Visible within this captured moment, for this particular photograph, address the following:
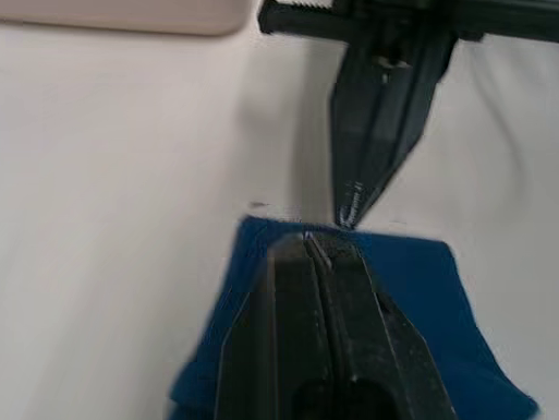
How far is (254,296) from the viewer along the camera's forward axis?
0.240 ft

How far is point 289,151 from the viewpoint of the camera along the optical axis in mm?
213

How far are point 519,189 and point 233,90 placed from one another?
15.7 centimetres

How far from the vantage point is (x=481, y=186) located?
21.4cm

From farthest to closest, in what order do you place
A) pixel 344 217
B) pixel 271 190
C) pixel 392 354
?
pixel 271 190 > pixel 344 217 > pixel 392 354

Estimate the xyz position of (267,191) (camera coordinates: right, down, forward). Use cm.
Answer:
(-0.6, -0.9, 19.8)

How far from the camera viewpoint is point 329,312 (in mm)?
65

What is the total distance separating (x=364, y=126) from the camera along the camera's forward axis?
5.15 inches

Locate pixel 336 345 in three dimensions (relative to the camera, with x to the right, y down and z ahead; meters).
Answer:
(0.008, 0.019, 0.061)

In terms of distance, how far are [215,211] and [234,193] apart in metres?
0.013

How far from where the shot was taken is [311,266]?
0.240ft

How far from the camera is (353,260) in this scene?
7.6cm

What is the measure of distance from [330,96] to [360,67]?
13 mm

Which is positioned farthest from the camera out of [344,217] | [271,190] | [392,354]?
[271,190]

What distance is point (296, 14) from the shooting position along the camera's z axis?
15.2 cm

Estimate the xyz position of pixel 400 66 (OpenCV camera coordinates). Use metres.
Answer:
(0.038, -0.045, 0.135)

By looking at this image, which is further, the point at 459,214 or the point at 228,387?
the point at 459,214

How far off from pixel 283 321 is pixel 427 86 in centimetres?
9.9

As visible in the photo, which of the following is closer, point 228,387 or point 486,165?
point 228,387

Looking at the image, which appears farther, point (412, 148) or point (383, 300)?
point (412, 148)

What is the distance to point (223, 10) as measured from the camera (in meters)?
0.249
